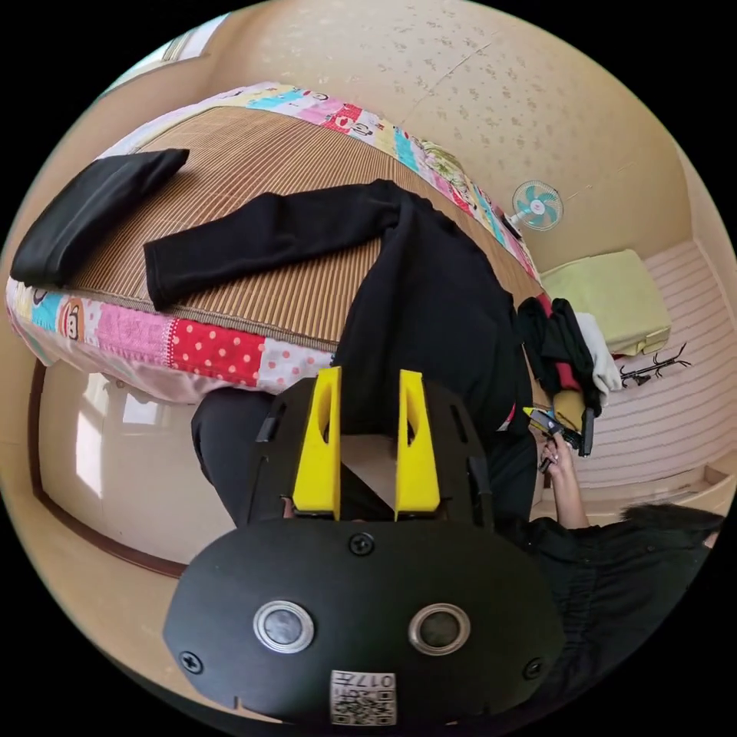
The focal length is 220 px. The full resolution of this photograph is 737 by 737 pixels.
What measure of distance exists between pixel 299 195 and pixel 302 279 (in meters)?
0.20

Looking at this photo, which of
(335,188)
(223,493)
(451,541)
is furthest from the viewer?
(335,188)

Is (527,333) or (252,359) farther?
(527,333)

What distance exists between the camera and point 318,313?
0.29m

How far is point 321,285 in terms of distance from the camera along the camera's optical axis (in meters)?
0.30

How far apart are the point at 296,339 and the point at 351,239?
0.23m

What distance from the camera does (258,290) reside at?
9.96 inches

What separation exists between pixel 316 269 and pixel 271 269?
7.0cm

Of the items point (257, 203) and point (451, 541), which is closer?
point (451, 541)

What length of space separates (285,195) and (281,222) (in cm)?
11.3

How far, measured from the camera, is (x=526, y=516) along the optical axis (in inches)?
17.50

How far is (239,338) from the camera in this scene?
232mm

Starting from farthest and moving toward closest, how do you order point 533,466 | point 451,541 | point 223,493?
point 533,466 → point 223,493 → point 451,541

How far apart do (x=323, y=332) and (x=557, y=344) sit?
82.8 centimetres

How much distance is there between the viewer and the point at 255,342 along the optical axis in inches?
9.47

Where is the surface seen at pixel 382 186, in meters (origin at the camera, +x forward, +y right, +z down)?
(0.430, 0.028, -0.482)

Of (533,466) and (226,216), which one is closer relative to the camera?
(226,216)

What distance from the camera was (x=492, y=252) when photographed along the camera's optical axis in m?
0.80

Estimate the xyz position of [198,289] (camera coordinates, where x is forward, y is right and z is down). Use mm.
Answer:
(213, -222, -109)

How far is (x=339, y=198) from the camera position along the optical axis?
36.1cm

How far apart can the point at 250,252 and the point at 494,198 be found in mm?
2052

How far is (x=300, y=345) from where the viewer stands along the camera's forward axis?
266 millimetres

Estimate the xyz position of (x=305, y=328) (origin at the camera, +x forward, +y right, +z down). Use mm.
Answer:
(274, -87, -61)
